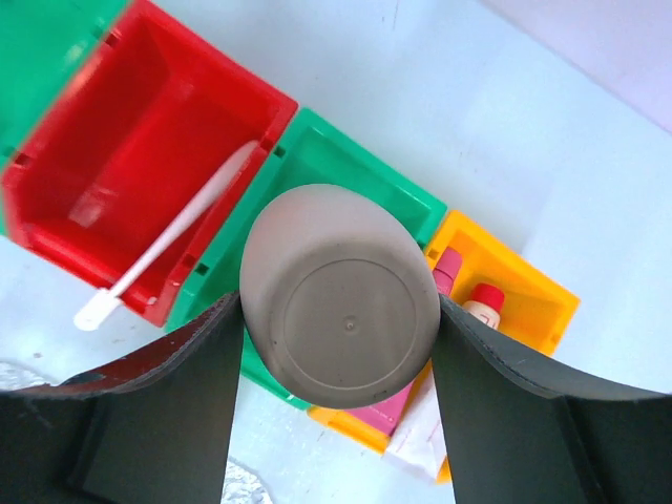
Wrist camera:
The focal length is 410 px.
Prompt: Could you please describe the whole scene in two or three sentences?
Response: A gripper with dark fingers holds a beige, rounded object above a row of colourful bins on a pale surface. The bins are green, red and yellow, with a long white utensil in the red one and several pink, red and white items in the yellow one. Some crinkled, shiny silver material lies near the lower left.

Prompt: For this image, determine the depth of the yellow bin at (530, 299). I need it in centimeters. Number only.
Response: 32.0

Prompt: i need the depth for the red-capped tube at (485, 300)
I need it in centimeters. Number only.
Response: 33.4

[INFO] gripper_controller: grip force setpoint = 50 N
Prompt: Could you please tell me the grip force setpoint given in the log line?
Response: 50 N

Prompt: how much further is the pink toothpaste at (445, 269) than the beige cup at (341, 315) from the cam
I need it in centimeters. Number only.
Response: 20.8

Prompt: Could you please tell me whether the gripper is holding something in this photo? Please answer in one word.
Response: Yes

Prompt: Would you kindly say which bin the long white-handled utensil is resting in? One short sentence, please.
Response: The long white utensil is resting in the red bin.

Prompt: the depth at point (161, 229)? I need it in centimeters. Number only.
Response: 32.1

